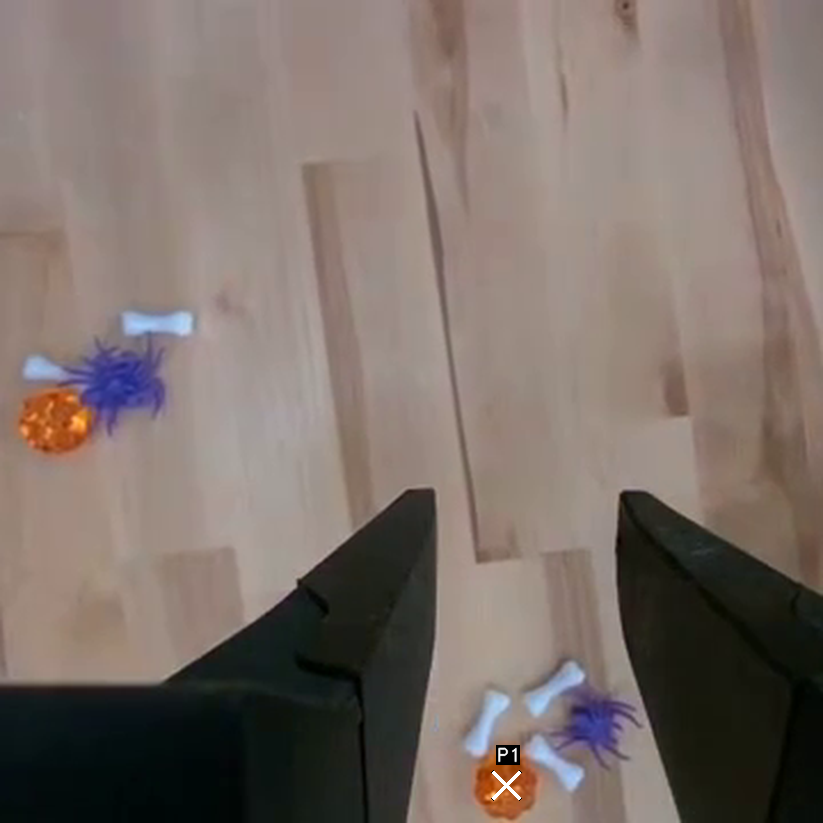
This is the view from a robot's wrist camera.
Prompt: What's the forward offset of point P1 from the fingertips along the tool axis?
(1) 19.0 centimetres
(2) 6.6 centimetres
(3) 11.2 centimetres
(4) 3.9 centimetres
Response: 3

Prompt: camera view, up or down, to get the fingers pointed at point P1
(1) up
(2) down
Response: 2

